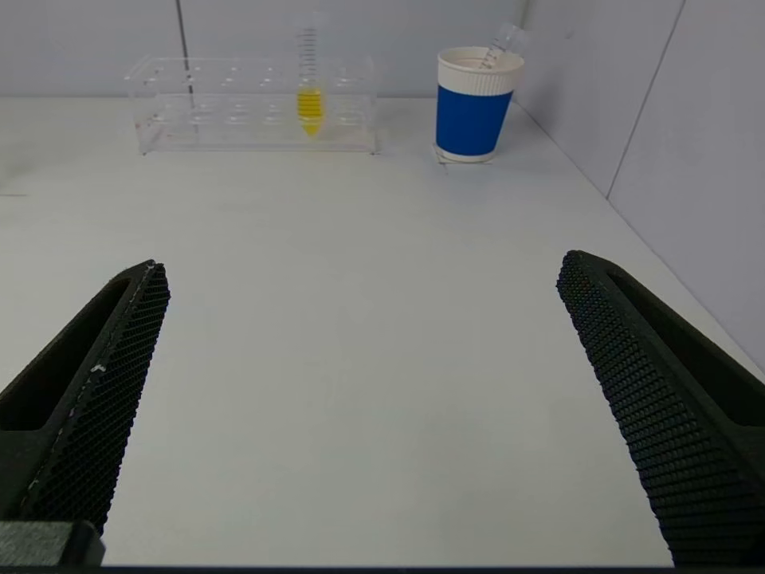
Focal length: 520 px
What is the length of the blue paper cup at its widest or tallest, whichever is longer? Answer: 4.3 in.
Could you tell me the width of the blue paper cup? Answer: 2.5 in.
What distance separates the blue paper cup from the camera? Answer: 18.0 in.
